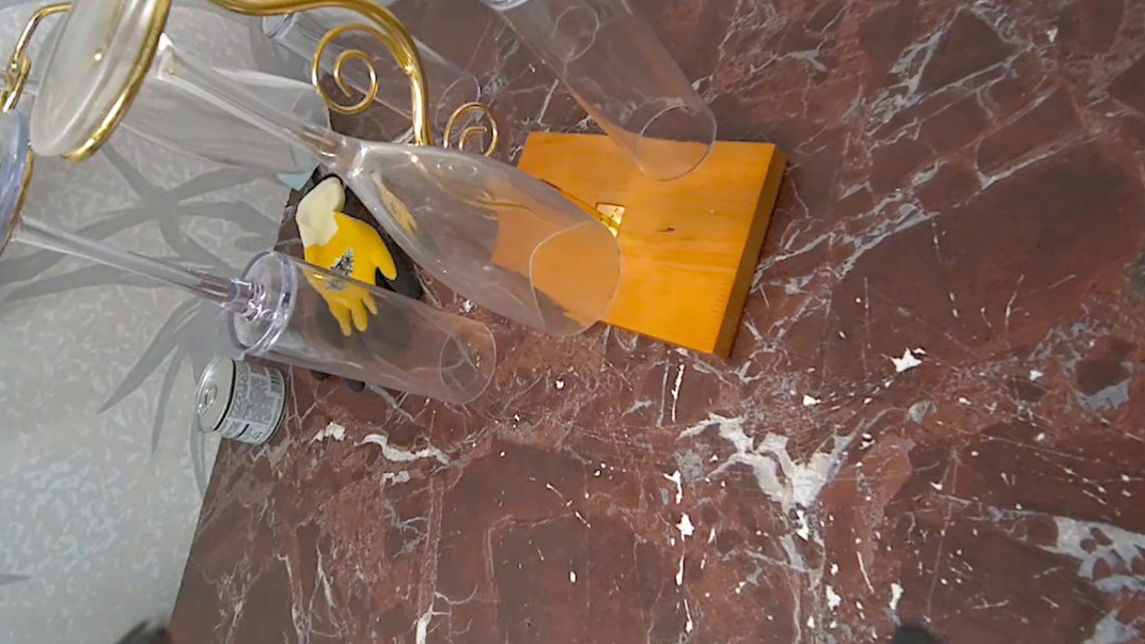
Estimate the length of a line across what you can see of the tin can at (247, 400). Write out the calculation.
Physical size ≈ 8.8 cm
Edges: (198, 394), (285, 406)
Size in pixels = sqrt((285 - 198)^2 + (406 - 394)^2) = 88 px
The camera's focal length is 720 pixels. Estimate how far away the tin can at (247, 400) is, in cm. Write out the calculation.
Depth = focal length * physical size / size in pixels = 720 * 8.8 / 88 = 72.0 cm
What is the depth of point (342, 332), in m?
0.332
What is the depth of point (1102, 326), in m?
0.304
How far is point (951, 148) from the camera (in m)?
0.369
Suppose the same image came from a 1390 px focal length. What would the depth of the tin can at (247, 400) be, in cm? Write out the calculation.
Depth = focal length * physical size / size in pixels = 1390 * 8.8 / 88 = 139.0 cm
